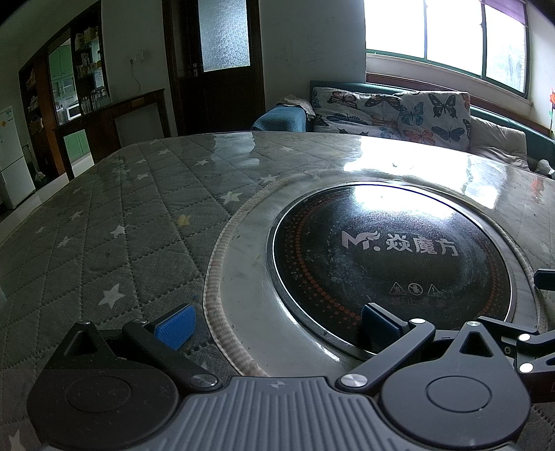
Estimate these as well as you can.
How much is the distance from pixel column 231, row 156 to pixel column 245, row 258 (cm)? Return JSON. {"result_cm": 25.0}
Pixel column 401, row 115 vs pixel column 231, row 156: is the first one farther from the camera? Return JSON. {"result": true}
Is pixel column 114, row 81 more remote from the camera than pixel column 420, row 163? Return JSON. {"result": true}
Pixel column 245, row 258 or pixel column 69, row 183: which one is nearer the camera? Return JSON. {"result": "pixel column 245, row 258"}
